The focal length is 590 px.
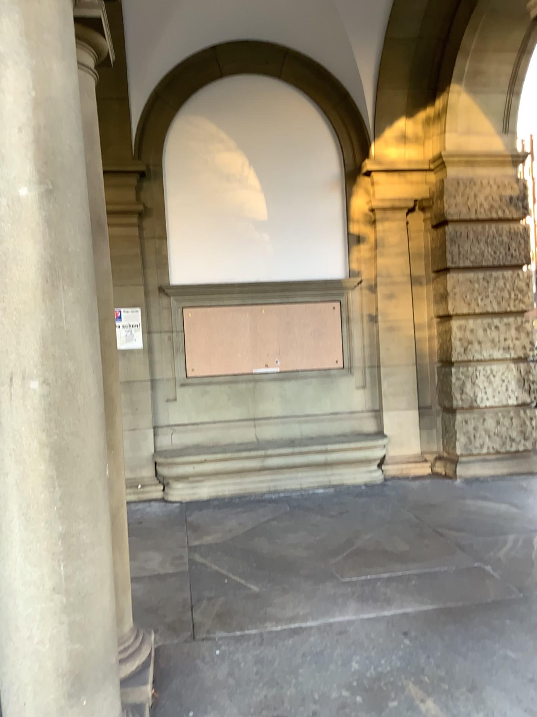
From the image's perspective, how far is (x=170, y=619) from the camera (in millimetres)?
3373

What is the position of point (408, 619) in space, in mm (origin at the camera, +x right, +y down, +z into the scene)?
(774, 1471, 3250)

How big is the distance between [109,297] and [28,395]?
0.92 metres

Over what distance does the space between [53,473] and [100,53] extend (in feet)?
6.72

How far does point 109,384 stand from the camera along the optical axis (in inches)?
106

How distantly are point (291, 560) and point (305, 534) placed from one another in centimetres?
50

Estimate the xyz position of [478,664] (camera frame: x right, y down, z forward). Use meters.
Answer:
(0.99, 1.47, 2.79)

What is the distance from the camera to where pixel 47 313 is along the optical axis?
1.96 m

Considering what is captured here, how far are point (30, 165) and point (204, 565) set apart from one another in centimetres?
303

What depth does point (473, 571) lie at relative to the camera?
3.81m

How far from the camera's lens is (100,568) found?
2.10 m

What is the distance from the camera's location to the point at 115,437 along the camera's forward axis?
2.74m

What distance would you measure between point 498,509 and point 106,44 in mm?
4431

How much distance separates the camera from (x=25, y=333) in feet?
6.50

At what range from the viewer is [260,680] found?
9.07ft

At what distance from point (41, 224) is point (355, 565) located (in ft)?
10.0

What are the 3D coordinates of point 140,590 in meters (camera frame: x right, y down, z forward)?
(-0.81, 1.52, 3.74)

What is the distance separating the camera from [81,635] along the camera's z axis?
80.4 inches
